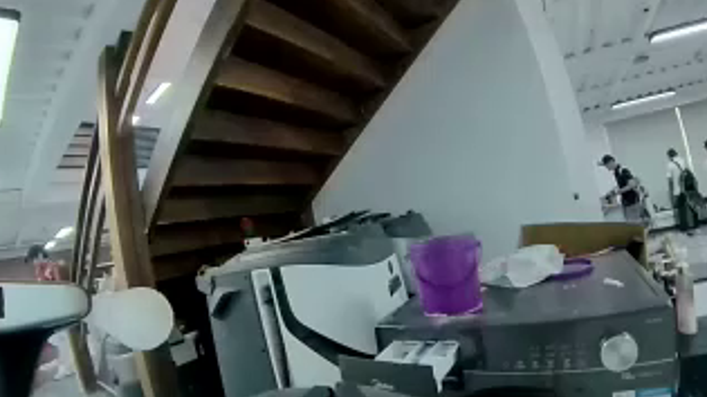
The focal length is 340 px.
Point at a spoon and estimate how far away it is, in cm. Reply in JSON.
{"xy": [133, 319], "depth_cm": 22.9}
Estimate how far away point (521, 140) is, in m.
1.78
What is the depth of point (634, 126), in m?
3.92
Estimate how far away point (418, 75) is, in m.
2.03
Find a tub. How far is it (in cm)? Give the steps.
Location: (445, 274)
Edges: (414, 274), (479, 274)
Span in pixels = 479 - 414 = 65 px
Actual span ≈ 14.6 cm
Depth = focal length × actual span / span in pixels = 340 × 14.6 / 65 = 76.4 cm
